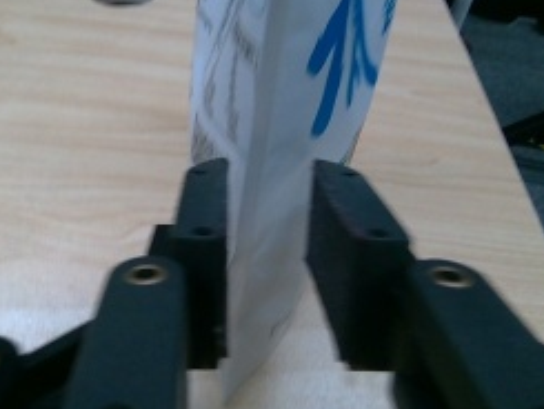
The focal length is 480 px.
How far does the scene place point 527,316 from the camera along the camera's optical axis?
193mm

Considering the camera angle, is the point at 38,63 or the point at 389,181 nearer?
the point at 389,181

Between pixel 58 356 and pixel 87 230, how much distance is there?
140 millimetres

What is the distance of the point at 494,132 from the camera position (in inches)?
10.76

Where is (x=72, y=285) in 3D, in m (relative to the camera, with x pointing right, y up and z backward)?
(-0.075, -0.030, -0.175)

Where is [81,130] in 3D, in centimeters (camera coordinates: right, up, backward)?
(-9.7, 3.8, -23.7)

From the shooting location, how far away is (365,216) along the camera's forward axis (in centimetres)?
8.3

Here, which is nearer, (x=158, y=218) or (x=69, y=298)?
(x=69, y=298)

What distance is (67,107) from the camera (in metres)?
0.248

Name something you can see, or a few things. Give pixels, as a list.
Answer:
- white pouch (291, 61)

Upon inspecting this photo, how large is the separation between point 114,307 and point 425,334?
0.135ft

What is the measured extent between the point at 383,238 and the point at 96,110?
0.696ft

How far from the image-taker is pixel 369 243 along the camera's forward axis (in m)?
0.076

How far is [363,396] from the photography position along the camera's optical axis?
0.163 meters

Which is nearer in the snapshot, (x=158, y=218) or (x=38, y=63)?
(x=158, y=218)

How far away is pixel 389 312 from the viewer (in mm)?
79

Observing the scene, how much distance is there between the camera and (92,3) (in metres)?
0.333
